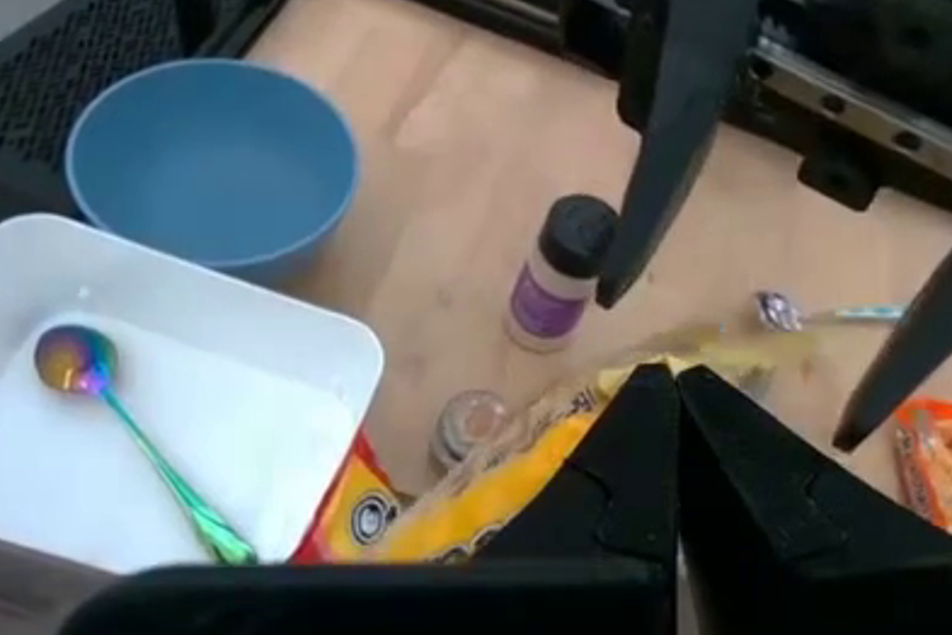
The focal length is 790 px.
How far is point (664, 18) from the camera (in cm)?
18.3
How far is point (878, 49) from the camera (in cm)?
18.7
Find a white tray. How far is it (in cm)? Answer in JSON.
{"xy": [6, 459], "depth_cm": 38.0}
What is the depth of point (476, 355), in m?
0.49
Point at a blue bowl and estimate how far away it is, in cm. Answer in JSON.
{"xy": [209, 146], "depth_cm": 48.5}
